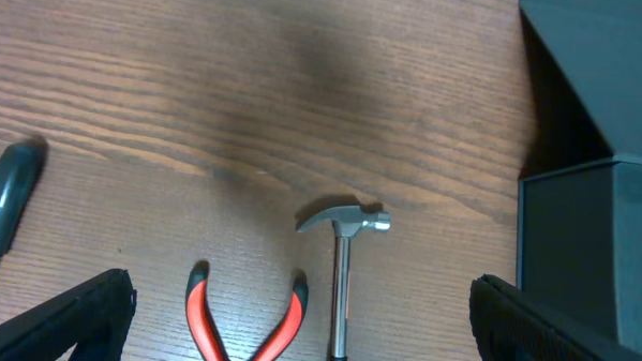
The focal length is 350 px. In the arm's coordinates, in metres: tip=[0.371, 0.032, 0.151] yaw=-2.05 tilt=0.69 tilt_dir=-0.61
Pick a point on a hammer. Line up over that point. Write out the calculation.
Hammer: at (352, 221)
Spot straight below the gripper: (277, 264)
Gap right in the image ≈ 0.052 m
Gap up in the image ≈ 0.030 m
Image right, in the arm's axes = (cos(yaw), sin(yaw)) = (cos(-2.05), sin(-2.05)) = (-0.461, -0.887)
Image up, in the arm's axes = (-sin(yaw), cos(yaw)) = (0.887, -0.461)
Move = gap right * image right + gap up * image up = 0.052 * (-0.461, -0.887) + 0.030 * (0.887, -0.461) = (0.003, -0.060) m
Goal = tip + move = (0.371, 0.032) + (0.003, -0.060) = (0.374, -0.028) m
Length of the move = sqrt(0.003^2 + (-0.060)^2) = 0.060 m
Already lined up (within 0.02 m)? 0.060 >= 0.02, so no
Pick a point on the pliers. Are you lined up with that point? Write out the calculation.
Pliers: at (199, 319)
Spot straight below the gripper: (277, 264)
Gap right in the image ≈ -0.050 m
Gap up in the image ≈ -0.035 m
Image right, in the arm's axes = (cos(yaw), sin(yaw)) = (cos(-2.05), sin(-2.05)) = (-0.461, -0.887)
Image up, in the arm's axes = (-sin(yaw), cos(yaw)) = (0.887, -0.461)
Move = gap right * image right + gap up * image up = -0.050 * (-0.461, -0.887) + (-0.035) * (0.887, -0.461) = (-0.008, 0.060) m
Goal = tip + move = (0.371, 0.032) + (-0.008, 0.060) = (0.363, 0.092) m
Length of the move = sqrt((-0.008)^2 + 0.060^2) = 0.061 m
Lined up (within 0.02 m)? 0.061 >= 0.02, so no
